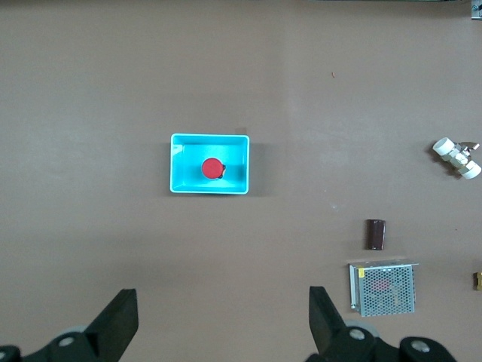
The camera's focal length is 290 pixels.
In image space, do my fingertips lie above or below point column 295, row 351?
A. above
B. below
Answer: A
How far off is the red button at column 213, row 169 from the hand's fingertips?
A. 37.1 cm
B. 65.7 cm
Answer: A
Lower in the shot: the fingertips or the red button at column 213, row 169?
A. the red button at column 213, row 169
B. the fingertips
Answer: B
